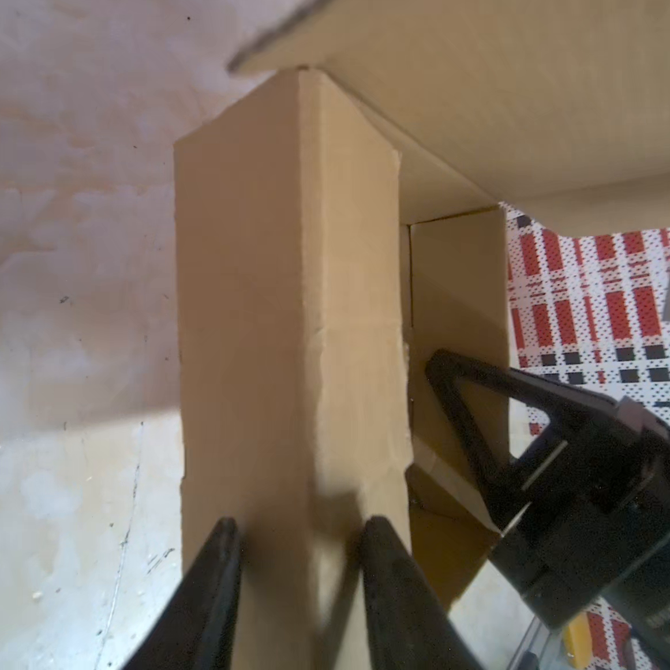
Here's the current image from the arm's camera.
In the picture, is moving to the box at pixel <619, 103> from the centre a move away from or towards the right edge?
towards

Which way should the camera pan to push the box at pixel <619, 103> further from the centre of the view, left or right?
left

